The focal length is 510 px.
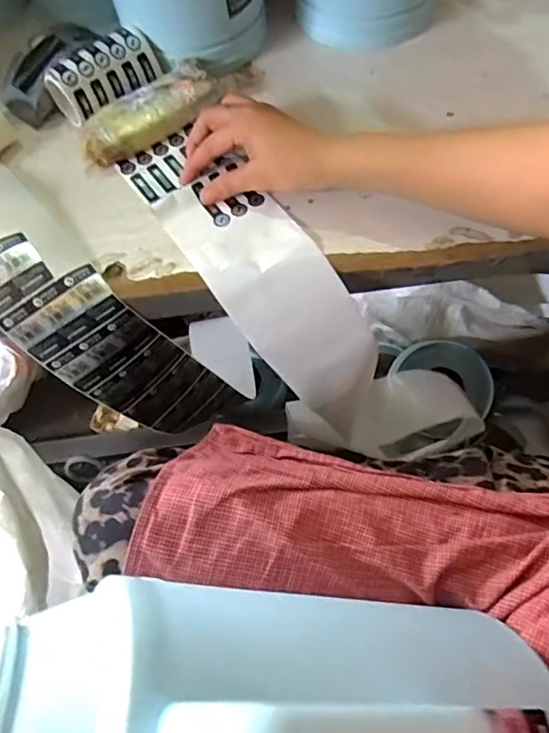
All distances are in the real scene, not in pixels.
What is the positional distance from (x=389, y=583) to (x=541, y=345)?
751 millimetres

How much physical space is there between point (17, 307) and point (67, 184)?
0.137 meters

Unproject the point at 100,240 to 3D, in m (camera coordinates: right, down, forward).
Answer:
(-0.157, -0.114, 0.461)

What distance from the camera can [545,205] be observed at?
14.17 inches

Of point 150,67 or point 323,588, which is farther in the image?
point 150,67

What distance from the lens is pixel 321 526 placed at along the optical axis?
0.384m

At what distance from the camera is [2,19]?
1.942ft

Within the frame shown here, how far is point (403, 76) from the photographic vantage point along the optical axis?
0.519 meters

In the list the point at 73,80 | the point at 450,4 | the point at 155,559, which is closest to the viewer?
the point at 155,559

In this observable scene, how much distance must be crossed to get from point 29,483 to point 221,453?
211 mm

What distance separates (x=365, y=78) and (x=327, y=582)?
1.585ft

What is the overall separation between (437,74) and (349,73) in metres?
0.090

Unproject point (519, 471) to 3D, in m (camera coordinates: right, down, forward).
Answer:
(0.219, 0.094, 0.455)

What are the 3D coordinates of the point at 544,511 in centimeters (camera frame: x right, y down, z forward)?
(21.0, 11.2, 39.6)

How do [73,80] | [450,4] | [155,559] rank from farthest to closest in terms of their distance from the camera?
1. [450,4]
2. [73,80]
3. [155,559]

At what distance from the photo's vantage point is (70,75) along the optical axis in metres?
0.476

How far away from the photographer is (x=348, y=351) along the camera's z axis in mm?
493

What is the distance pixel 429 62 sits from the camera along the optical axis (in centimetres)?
52.8

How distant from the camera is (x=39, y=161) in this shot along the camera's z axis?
1.652ft

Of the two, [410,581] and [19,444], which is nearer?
[410,581]

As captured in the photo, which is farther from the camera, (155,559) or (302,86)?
(302,86)

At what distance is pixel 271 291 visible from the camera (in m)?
0.438

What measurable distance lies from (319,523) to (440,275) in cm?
25.0
